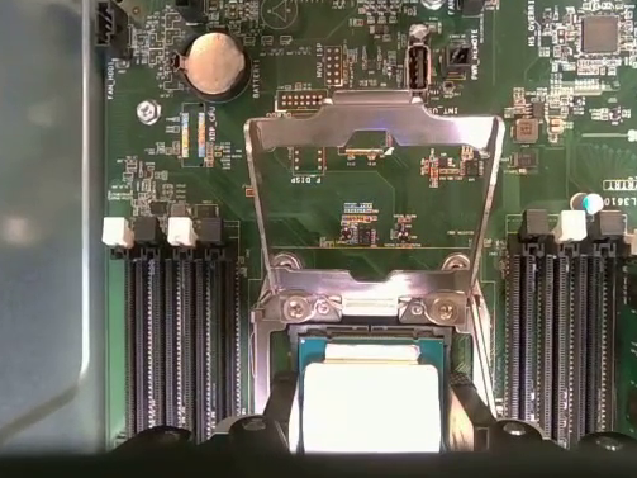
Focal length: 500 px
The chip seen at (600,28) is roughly 11 mm across.
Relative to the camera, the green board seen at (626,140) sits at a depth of 156 mm.
